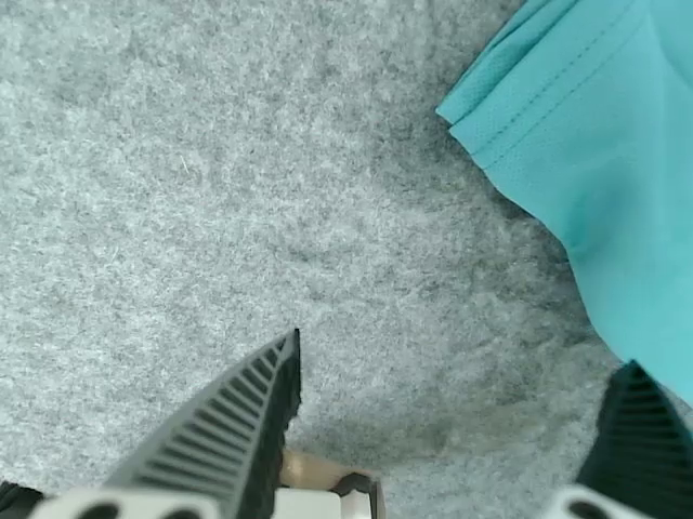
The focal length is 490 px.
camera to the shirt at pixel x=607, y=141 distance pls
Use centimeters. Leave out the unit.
14.9
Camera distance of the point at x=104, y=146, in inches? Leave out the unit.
5.9
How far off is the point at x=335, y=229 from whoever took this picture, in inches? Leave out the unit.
6.6
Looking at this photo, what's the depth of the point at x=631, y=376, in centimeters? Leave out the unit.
10.8
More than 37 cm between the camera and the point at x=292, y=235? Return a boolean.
False
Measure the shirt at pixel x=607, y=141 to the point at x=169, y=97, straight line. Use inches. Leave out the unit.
5.2
